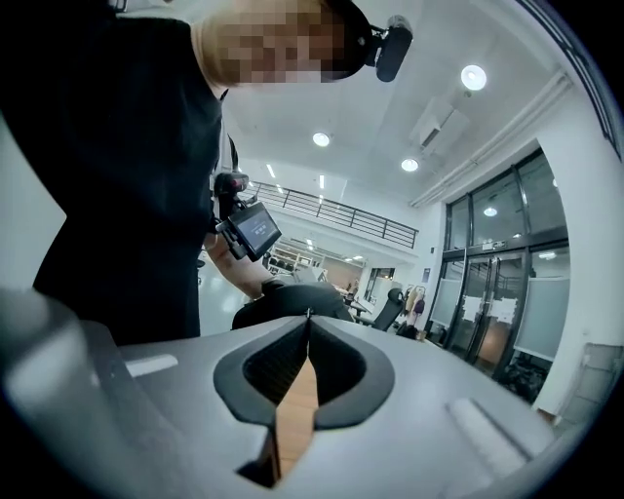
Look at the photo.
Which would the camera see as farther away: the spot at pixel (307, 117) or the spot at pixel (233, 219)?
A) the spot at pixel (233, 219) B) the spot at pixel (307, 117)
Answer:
B) the spot at pixel (307, 117)
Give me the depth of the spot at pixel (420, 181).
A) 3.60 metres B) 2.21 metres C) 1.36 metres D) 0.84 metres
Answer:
A) 3.60 metres
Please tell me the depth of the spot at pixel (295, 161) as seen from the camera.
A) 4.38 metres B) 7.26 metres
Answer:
A) 4.38 metres
